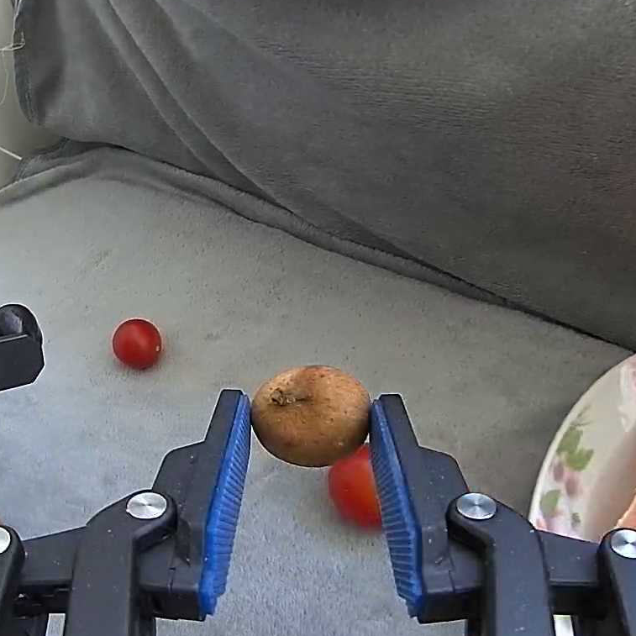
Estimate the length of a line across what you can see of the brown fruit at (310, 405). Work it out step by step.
Physical span: about 2.5 cm
Edges: (310, 365), (310, 466)
Apparent span = 466 - 365 = 101 px
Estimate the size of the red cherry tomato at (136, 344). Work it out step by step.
Physical span: about 2.6 cm
Edges: (129, 367), (145, 319)
Apparent span = sqrt((145 - 129)^2 + (367 - 319)^2) = 51 px
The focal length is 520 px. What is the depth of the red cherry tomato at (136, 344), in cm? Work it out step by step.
Depth = focal length * physical span / apparent span = 520 * 2.6 / 51 = 26.5 cm
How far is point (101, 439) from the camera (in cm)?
22.7
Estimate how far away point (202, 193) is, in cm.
35.1
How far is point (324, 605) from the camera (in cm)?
16.4
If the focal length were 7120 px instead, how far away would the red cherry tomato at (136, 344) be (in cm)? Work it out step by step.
Depth = focal length * physical span / apparent span = 7120 * 2.6 / 51 = 363.0 cm
